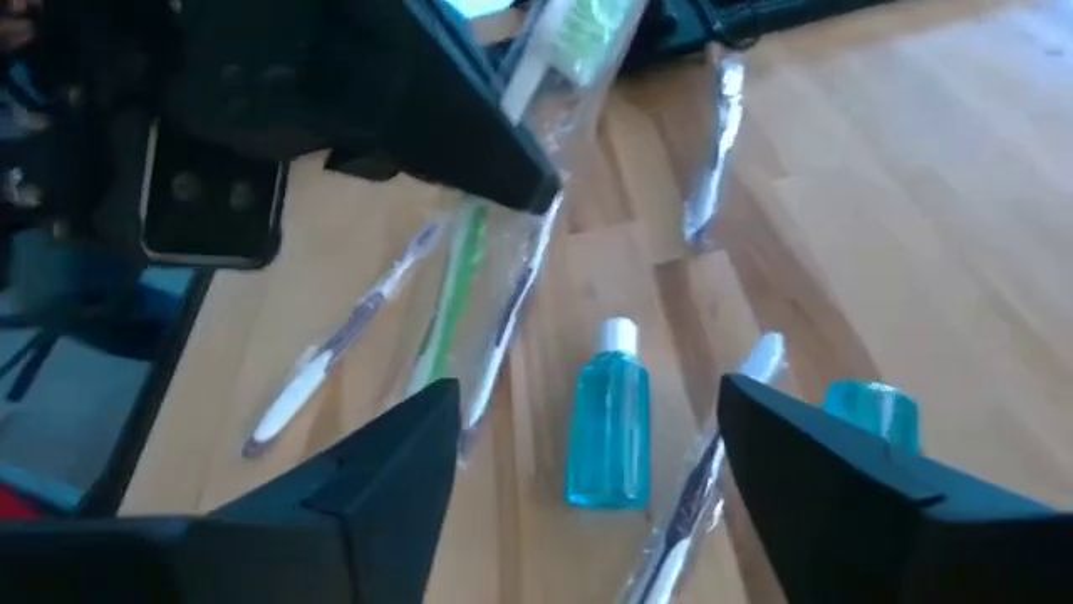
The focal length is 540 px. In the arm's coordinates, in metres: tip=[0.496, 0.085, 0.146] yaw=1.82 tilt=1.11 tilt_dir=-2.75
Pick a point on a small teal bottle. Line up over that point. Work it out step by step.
Small teal bottle: at (612, 426)
Where the gripper would land: (671, 582)
Offset right in the picture ≈ -0.016 m
Offset up in the picture ≈ 0.062 m
Picture right, in the arm's axes = (cos(yaw), sin(yaw)) = (cos(1.82), sin(1.82)) = (-0.247, 0.969)
Picture up, in the arm's axes = (-sin(yaw), cos(yaw)) = (-0.969, -0.247)
Move = offset right × picture right + offset up × picture up = -0.016 × (-0.247, 0.969) + 0.062 × (-0.969, -0.247) = (-0.056, -0.031) m
Target = tip + move = (0.496, 0.085) + (-0.056, -0.031) = (0.440, 0.054) m
Length of the move = √((-0.056)² + (-0.031)²) = 0.064 m
Lined up before the move (within 0.02 m)? 0.064 ≥ 0.02, so no
